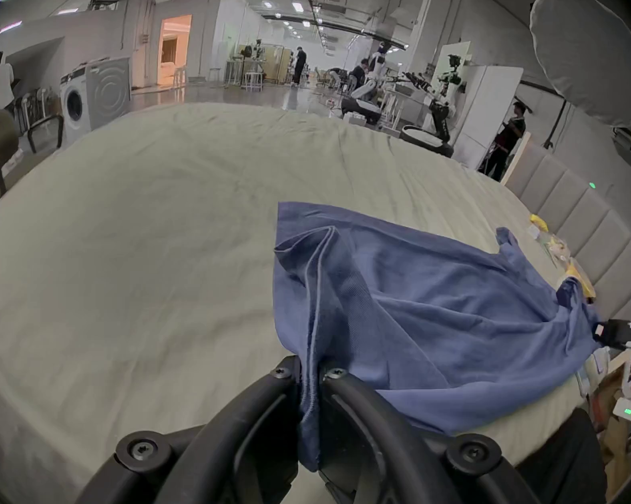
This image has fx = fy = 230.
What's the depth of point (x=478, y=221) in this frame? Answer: around 494 millimeters
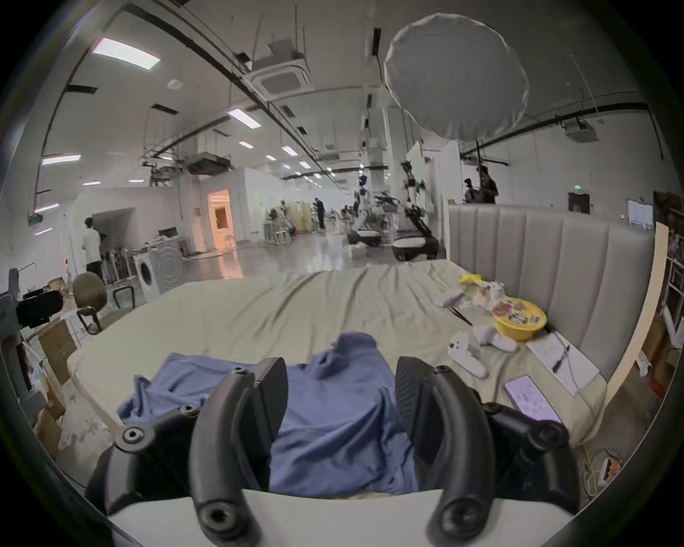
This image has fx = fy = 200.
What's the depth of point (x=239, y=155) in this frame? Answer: around 6425 millimeters
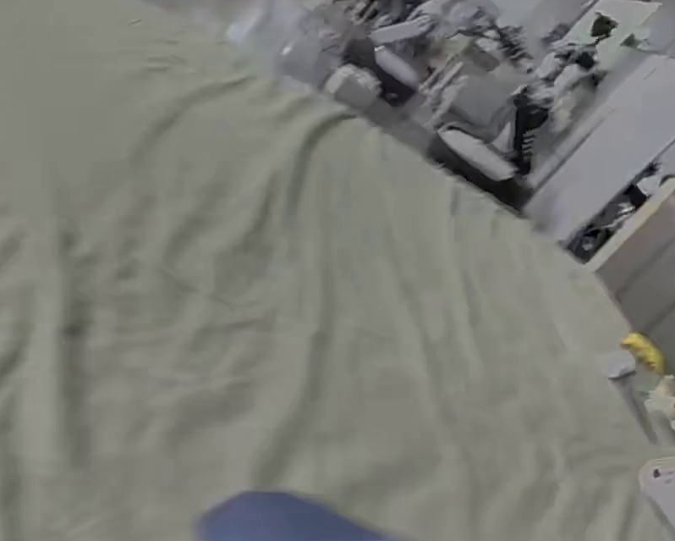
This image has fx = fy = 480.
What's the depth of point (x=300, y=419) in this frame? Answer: around 321 millimeters
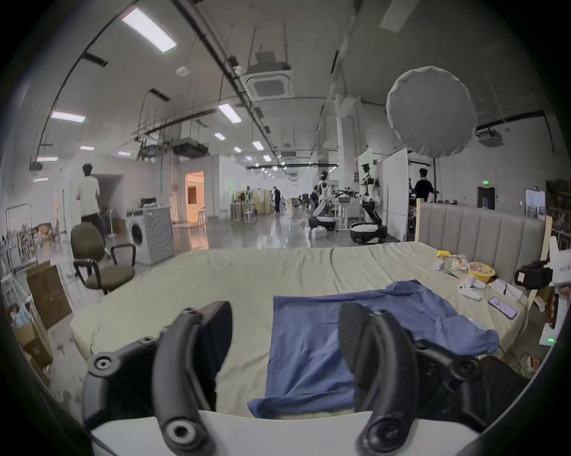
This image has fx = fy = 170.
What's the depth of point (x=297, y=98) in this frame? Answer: around 5607 millimeters
